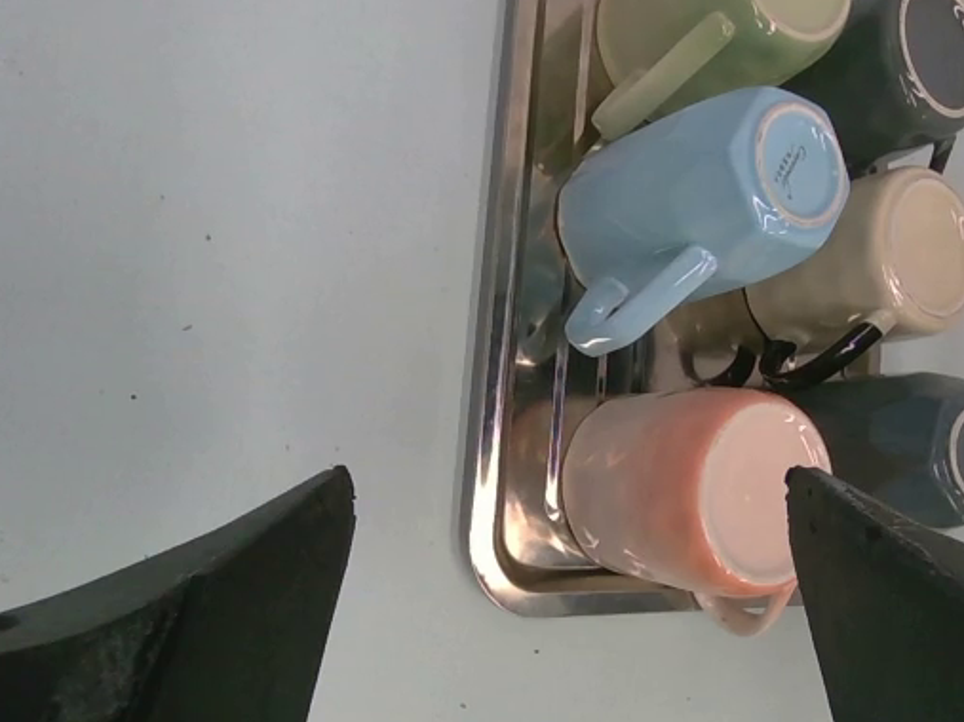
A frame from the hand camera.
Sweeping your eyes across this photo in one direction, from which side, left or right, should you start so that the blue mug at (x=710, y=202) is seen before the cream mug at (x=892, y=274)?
Left
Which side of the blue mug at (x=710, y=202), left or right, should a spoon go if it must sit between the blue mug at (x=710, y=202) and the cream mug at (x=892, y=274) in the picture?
Right
